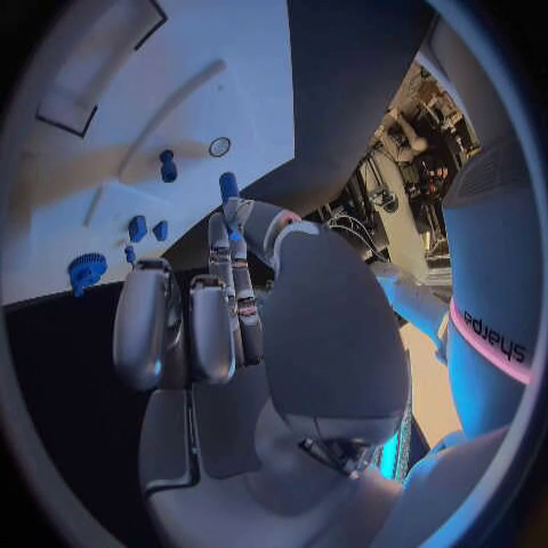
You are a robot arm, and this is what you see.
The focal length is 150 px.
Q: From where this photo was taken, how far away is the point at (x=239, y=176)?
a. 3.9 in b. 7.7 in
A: b.
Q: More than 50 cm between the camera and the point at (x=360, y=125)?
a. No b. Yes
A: a.
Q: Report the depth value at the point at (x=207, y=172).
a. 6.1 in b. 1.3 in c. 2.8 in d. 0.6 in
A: a.
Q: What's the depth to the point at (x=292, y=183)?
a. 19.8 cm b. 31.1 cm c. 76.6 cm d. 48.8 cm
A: b.
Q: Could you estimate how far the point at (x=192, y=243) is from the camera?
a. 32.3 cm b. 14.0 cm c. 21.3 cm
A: a.
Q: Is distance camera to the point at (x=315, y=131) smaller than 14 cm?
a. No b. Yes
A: a.
